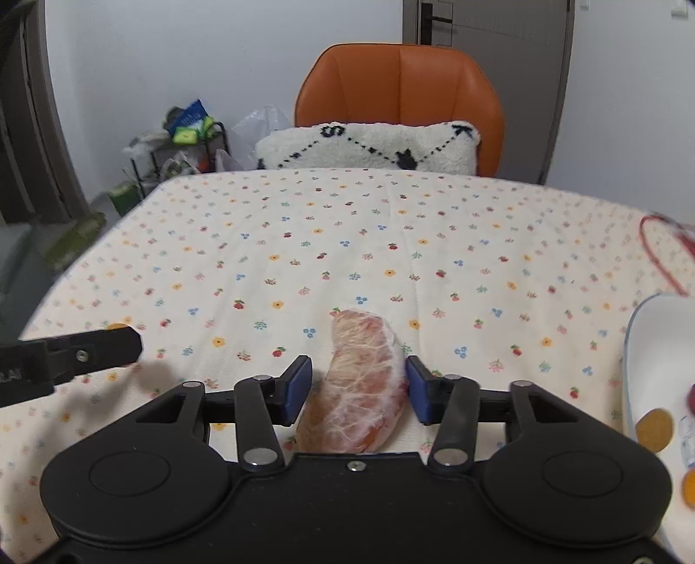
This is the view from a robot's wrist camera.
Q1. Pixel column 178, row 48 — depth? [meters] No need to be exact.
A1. 1.28 meters

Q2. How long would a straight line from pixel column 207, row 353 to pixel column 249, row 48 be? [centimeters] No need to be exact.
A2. 180 centimeters

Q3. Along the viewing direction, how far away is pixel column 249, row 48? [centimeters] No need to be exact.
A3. 131 centimeters

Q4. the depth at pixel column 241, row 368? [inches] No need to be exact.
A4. 7 inches

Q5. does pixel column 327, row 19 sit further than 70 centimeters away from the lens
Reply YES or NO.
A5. YES

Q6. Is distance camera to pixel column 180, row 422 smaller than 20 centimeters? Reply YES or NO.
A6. YES

